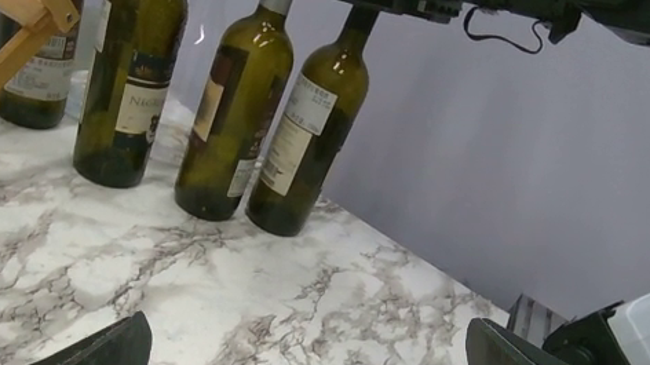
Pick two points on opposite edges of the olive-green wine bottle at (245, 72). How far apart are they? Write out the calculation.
True span ≈ 7.1 cm
Endpoints: (214, 61), (284, 87)
Apparent span = sqrt((284 - 214)^2 + (87 - 61)^2) = 75 px
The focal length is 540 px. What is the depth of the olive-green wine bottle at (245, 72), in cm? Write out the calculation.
Depth = focal length * true span / apparent span = 540 * 7.1 / 75 = 51.1 cm
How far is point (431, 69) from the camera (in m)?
0.712
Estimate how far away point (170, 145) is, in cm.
69.1
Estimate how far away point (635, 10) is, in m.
0.375
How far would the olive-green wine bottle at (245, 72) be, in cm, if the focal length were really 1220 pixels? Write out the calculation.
Depth = focal length * true span / apparent span = 1220 * 7.1 / 75 = 115.5 cm
